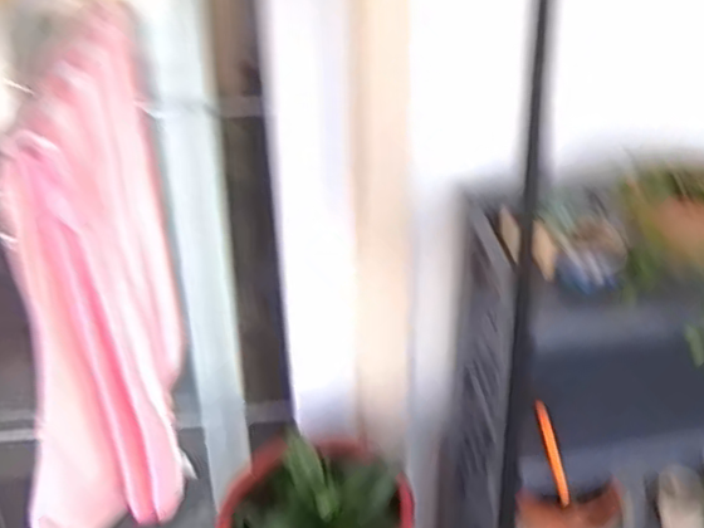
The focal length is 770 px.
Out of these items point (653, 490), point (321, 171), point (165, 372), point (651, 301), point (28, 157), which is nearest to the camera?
point (28, 157)

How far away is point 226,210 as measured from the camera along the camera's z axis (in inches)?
48.71

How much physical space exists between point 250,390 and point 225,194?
14.57 inches

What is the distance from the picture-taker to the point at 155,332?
75.4 centimetres

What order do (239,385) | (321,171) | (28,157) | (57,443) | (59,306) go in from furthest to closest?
(239,385) → (321,171) → (57,443) → (59,306) → (28,157)

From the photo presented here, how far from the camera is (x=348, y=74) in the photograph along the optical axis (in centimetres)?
113.6

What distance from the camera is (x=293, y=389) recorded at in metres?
1.381

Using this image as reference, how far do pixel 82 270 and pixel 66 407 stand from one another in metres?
0.116

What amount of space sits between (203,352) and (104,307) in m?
0.856

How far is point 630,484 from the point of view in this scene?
1080mm

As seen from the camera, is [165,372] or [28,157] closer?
[28,157]

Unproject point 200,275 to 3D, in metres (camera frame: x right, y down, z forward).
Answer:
(-0.237, 0.014, 1.301)

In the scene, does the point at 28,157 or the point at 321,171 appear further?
the point at 321,171

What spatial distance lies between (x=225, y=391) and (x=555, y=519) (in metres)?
0.608

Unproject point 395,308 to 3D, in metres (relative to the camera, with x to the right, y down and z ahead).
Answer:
(0.079, 0.072, 1.301)

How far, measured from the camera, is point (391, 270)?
1291mm

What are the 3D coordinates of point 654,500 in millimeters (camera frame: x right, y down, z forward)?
(448, 347, 1109)

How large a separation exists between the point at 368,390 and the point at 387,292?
17.6 centimetres

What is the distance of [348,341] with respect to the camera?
4.408ft

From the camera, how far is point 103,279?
526 mm

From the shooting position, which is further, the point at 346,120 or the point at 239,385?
the point at 239,385

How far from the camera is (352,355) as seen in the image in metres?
1.349

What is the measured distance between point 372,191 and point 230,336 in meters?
0.354
